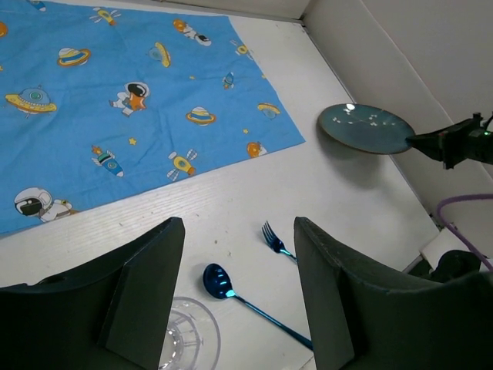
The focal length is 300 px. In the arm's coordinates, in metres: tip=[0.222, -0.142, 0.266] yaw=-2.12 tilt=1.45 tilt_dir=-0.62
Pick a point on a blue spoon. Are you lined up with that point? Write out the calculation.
Blue spoon: at (218, 284)
Going straight down, the gripper lands at: (139, 307)
Error right in the picture ≈ 0.088 m
Error up in the picture ≈ 0.030 m
Picture right, in the arm's axes = (cos(yaw), sin(yaw)) = (cos(-2.12), sin(-2.12)) = (-0.522, -0.853)
Picture up, in the arm's axes = (-sin(yaw), cos(yaw)) = (0.853, -0.522)
Move = error right × picture right + error up × picture up = 0.088 × (-0.522, -0.853) + 0.030 × (0.853, -0.522) = (-0.020, -0.091) m
Goal = tip + move = (0.222, -0.142) + (-0.020, -0.091) = (0.202, -0.233) m
Length of the move = √((-0.020)² + (-0.091)²) = 0.093 m
Lined up (within 0.02 m)? 0.093 ≥ 0.02, so no
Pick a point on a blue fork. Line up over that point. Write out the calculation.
Blue fork: at (274, 243)
Going straight down, the gripper lands at: (139, 307)
Error right in the picture ≈ 0.189 m
Error up in the picture ≈ 0.110 m
Picture right, in the arm's axes = (cos(yaw), sin(yaw)) = (cos(-2.12), sin(-2.12)) = (-0.522, -0.853)
Picture up, in the arm's axes = (-sin(yaw), cos(yaw)) = (0.853, -0.522)
Move = error right × picture right + error up × picture up = 0.189 × (-0.522, -0.853) + 0.110 × (0.853, -0.522) = (-0.005, -0.219) m
Goal = tip + move = (0.222, -0.142) + (-0.005, -0.219) = (0.217, -0.361) m
Length of the move = √((-0.005)² + (-0.219)²) = 0.219 m
Lined up already (within 0.02 m)? 0.219 ≥ 0.02, so no
